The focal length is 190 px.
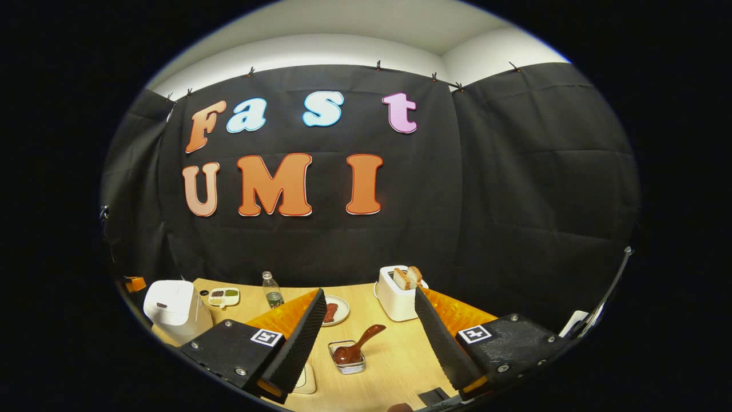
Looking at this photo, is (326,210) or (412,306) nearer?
(412,306)

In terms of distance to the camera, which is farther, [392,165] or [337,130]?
[392,165]

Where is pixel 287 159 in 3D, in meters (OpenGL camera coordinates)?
(-0.359, 0.255, -0.738)

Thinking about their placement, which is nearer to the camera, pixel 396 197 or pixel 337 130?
pixel 337 130

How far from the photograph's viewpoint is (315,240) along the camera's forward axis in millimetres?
827

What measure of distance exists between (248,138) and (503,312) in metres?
1.524

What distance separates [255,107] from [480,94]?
1.219 meters

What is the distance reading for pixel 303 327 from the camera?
0.084 m

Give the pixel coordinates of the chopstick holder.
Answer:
(346, 367)

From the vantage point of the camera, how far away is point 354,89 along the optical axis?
29.79 inches

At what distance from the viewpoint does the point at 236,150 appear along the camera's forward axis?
67.5cm

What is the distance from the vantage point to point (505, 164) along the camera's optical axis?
643 millimetres

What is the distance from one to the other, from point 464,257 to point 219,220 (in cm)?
129.1

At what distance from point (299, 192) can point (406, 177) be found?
0.513 m

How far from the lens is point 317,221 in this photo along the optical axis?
2.675 ft

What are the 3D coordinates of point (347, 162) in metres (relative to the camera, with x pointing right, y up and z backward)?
(-0.089, 0.244, -0.805)

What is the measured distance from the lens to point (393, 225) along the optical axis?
899 mm

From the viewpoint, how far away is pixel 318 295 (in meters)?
0.129
